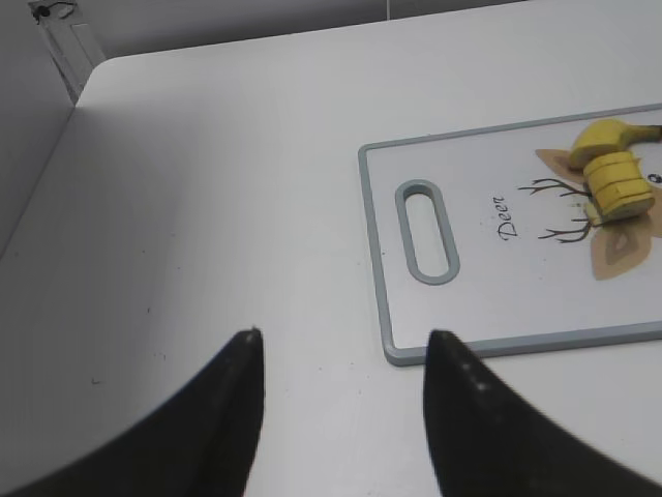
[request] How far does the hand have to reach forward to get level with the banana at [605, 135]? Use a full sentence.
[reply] The along-axis distance from the fingertips to the banana at [605, 135] works out to 321 mm.
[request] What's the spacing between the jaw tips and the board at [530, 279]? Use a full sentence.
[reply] The straight-line distance between the gripper tips and the board is 292 mm.
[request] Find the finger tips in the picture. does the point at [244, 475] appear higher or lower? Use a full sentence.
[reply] In the picture, the point at [244, 475] appears lower than the finger tips.
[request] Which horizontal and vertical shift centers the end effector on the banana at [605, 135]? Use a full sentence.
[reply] To center the banana at [605, 135] on the tool axis, the gripper moves 218 mm to the right and 1 mm up.
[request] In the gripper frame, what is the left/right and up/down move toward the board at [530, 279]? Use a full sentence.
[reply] To line the gripper up with the board at [530, 279] in its own frame, it should move 140 mm to the right and 90 mm down.
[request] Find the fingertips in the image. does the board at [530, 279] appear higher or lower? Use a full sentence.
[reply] The board at [530, 279] is higher in the image.
